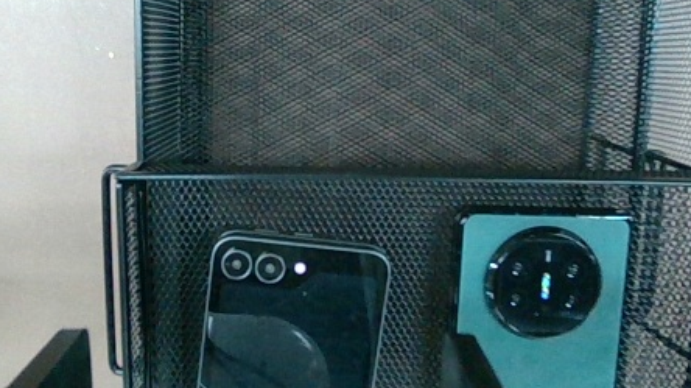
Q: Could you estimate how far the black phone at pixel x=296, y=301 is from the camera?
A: 240 mm
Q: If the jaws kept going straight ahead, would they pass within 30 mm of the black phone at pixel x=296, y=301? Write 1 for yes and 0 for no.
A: 1
